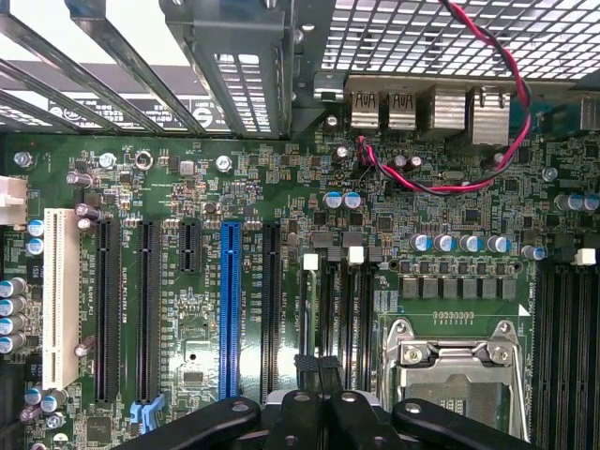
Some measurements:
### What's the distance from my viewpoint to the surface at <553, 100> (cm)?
17.5 cm

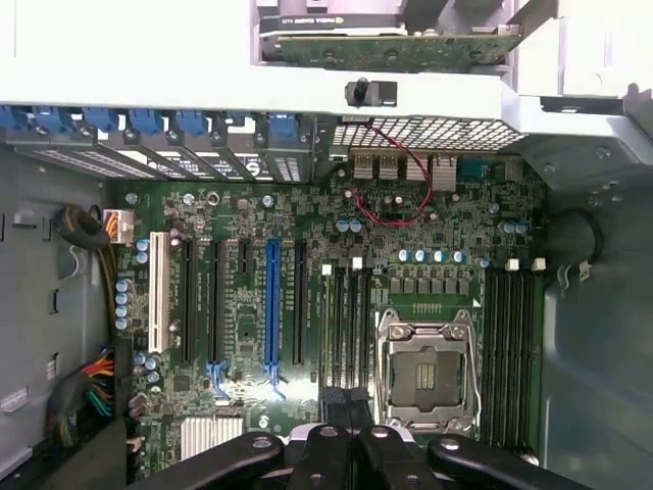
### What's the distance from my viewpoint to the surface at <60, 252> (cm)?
24.2 cm

